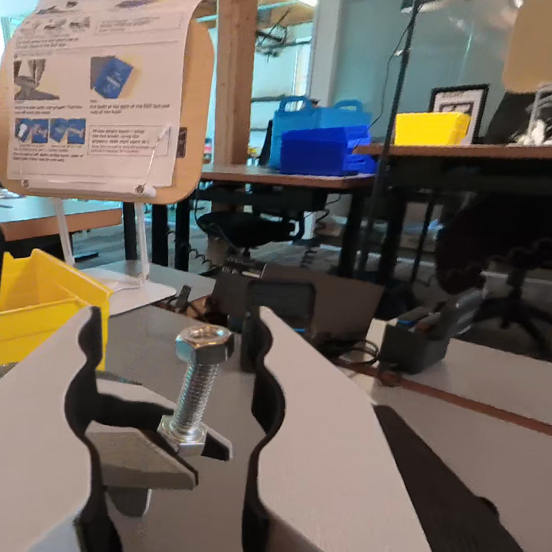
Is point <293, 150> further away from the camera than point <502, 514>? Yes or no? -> yes
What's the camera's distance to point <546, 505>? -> Approximately 33.7 cm.
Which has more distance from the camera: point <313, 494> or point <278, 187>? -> Point <278, 187> lies farther out.
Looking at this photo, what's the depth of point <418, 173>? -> I'd estimate 172.6 cm.
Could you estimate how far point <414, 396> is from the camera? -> Roughly 47.0 cm from the viewpoint.
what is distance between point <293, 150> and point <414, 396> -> ~164.2 cm
